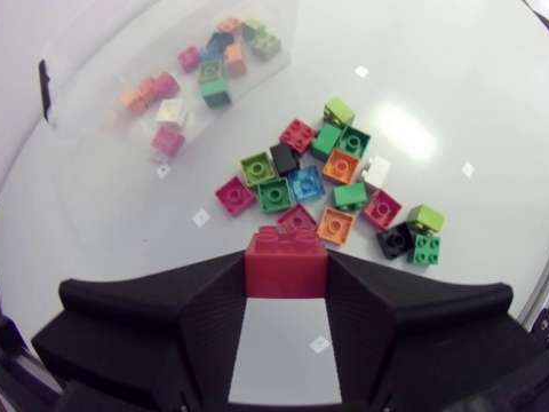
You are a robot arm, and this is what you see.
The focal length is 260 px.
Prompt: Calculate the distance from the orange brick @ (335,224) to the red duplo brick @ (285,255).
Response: 16.9 cm

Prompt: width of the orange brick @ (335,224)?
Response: 3.1 cm

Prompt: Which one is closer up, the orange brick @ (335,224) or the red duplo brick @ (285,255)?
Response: the red duplo brick

